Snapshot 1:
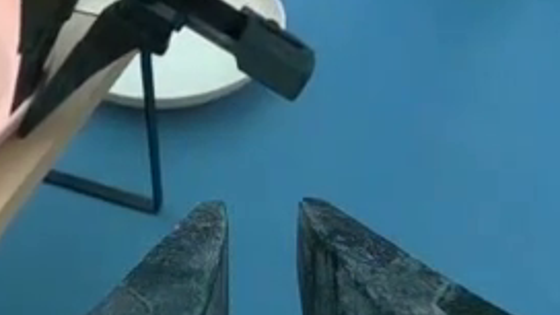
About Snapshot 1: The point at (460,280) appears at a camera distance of 425 mm.
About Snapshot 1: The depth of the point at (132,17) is 259 mm.
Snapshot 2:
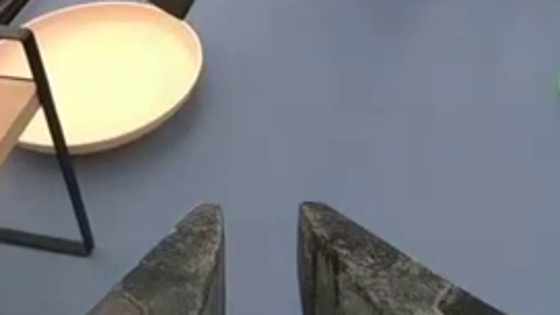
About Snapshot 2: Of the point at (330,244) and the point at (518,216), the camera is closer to the point at (330,244).
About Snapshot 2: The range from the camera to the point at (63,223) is 479 mm.
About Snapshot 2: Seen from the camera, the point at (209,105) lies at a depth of 567 mm.
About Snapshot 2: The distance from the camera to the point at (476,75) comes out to 589 mm.
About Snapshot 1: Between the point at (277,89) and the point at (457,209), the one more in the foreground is the point at (277,89).
